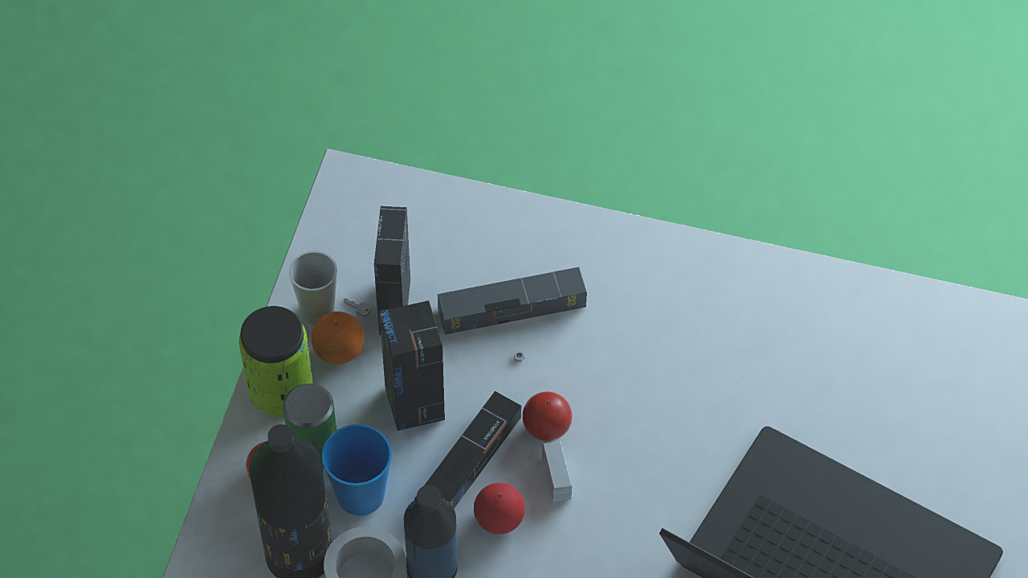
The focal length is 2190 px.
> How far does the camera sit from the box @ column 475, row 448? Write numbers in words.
two hundred ninety centimetres
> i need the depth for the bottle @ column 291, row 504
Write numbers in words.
two hundred sixty-four centimetres
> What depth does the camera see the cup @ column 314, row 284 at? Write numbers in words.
three hundred four centimetres
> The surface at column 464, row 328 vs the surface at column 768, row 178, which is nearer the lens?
the surface at column 464, row 328
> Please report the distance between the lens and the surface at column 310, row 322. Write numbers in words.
three hundred four centimetres
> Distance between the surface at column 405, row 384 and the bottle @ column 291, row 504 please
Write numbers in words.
twenty-eight centimetres
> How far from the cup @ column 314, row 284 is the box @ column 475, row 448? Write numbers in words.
thirty-four centimetres
